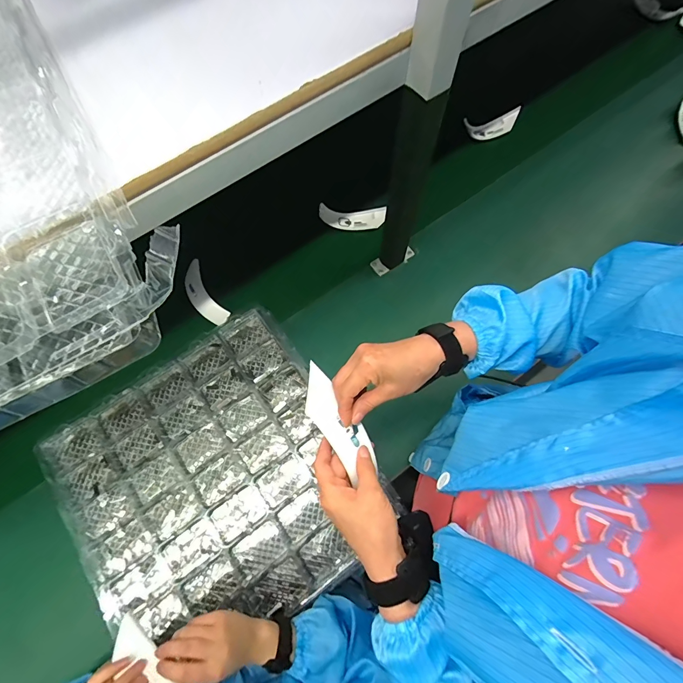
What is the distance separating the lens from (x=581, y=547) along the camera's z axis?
0.216 metres

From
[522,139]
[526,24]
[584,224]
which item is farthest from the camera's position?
[522,139]

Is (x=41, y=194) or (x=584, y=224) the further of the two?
(x=584, y=224)

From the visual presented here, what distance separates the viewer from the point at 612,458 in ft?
0.703

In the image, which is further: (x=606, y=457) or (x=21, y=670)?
(x=21, y=670)

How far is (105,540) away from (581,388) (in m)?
0.766

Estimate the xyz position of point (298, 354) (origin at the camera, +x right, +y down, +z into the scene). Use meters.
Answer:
(-0.089, 0.027, 0.720)

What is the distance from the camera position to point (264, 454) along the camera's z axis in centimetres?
66.9

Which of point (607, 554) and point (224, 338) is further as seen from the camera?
point (224, 338)

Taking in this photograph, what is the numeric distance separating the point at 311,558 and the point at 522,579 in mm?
484

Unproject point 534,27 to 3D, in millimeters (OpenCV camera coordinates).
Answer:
(382, -623, 696)

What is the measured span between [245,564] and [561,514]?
55.7cm

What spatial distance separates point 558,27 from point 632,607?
0.976 meters

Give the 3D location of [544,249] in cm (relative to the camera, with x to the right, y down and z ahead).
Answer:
(56.8, -25.7, 98.1)

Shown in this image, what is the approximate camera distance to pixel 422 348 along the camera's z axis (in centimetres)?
37.9

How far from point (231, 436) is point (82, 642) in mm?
453

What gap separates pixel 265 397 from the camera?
0.697 metres

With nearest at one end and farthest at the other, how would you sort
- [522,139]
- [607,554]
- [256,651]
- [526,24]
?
[607,554]
[256,651]
[526,24]
[522,139]

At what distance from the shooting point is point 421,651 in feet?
0.966

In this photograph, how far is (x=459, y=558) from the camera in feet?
0.898

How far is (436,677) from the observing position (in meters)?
0.292

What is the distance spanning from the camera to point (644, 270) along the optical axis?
0.305 meters

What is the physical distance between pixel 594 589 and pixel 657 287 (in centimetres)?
19.9
